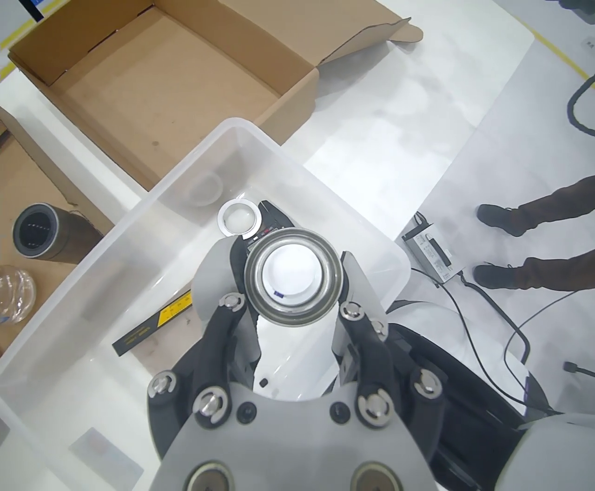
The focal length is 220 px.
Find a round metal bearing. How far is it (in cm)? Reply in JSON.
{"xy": [320, 303], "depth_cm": 10.8}
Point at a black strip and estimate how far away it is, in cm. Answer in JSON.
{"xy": [153, 325], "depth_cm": 23.5}
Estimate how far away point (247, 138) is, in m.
0.188
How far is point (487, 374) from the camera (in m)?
0.607
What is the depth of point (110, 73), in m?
0.283
